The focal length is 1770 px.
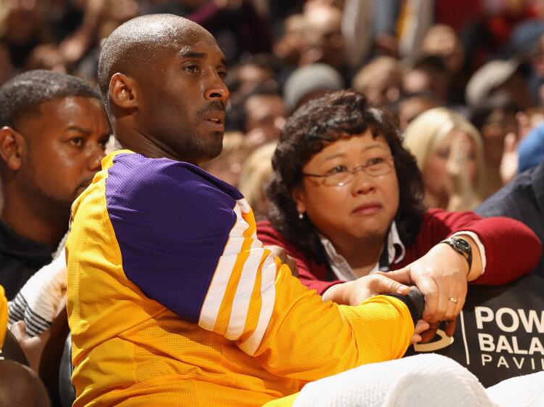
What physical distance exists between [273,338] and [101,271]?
43 centimetres

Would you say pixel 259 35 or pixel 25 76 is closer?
pixel 25 76

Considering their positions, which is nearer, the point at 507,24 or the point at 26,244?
the point at 26,244

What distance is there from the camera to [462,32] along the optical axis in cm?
1587

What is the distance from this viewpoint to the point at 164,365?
4.02 m

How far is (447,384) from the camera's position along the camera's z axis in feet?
11.0

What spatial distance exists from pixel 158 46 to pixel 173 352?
0.86 m

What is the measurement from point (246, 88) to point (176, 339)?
9.18m

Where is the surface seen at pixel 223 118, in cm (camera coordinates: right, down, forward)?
(-13, -22, 465)

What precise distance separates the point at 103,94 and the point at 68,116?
1509 millimetres

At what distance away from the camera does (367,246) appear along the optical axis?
6096mm

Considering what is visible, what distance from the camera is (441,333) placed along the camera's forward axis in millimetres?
5052

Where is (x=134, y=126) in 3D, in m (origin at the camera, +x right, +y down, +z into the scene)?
(-0.35, -0.20, 4.54)

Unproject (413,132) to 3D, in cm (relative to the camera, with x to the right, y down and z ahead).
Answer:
(78, -39, 974)

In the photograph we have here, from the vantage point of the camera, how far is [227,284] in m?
3.96

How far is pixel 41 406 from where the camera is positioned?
412 cm

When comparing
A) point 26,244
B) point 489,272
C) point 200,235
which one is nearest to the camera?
point 200,235

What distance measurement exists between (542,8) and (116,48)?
38.3ft

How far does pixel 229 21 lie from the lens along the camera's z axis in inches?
566

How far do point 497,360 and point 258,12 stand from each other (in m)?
10.0

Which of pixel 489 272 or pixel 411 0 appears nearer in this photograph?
pixel 489 272

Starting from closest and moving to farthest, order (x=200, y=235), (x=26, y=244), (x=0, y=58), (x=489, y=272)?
(x=200, y=235)
(x=489, y=272)
(x=26, y=244)
(x=0, y=58)

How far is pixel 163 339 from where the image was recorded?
13.3ft
